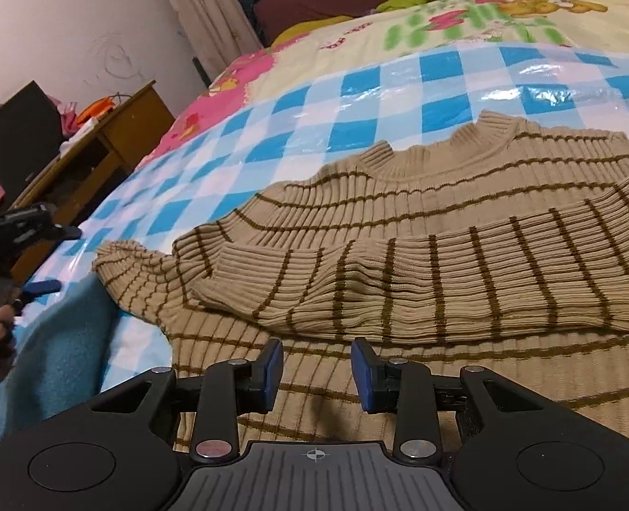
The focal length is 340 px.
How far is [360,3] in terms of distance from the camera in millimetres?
1598

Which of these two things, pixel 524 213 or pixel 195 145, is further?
pixel 195 145

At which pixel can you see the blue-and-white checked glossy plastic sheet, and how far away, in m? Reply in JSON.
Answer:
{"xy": [363, 94], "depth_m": 0.414}

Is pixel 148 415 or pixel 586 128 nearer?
pixel 148 415

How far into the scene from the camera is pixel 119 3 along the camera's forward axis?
151.0 cm

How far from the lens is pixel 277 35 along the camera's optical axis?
1.904 metres

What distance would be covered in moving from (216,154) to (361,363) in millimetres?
473

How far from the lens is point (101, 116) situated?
122.4 cm

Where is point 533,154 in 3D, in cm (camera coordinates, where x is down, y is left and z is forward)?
(-7.5, -16.0, 21.1)

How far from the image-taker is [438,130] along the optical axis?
31.2cm

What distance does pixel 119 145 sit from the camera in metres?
1.207

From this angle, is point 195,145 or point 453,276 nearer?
point 453,276

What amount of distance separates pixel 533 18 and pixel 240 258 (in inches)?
26.48

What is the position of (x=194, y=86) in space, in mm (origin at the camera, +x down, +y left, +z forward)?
(-1185, 841, 2129)

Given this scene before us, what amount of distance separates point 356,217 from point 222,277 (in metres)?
0.114

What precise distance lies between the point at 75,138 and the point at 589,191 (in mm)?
1640

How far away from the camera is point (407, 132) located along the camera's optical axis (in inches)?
13.24

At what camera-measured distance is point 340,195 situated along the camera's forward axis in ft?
0.957
